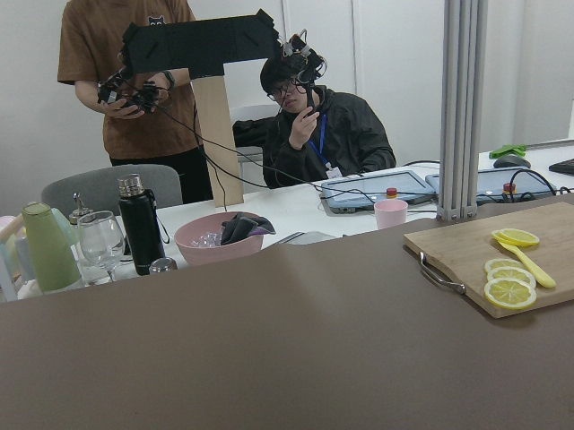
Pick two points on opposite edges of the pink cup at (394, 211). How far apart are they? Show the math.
Physical size ≈ 7.1 cm
Opposite edges: (375, 215), (407, 210)
Size in pixels = √((407 − 375)² + (215 − 210)²) = 32 px
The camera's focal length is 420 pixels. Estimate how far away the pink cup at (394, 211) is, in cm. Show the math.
Depth = focal length × physical size ÷ size in pixels = 420 × 7.1 ÷ 32 = 93.2 cm
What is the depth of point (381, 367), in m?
0.460
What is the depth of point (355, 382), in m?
0.444
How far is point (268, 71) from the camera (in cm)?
137.1
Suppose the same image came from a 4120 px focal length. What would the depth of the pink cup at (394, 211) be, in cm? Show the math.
Depth = focal length × physical size ÷ size in pixels = 4120 × 7.1 ÷ 32 = 914.1 cm
